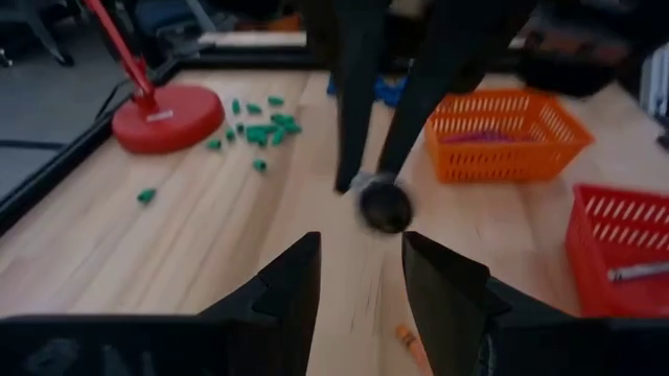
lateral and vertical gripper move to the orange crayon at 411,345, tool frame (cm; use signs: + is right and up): (4, -13)
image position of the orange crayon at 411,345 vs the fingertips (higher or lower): lower
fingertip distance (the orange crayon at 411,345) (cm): 17
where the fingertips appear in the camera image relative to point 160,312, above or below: above
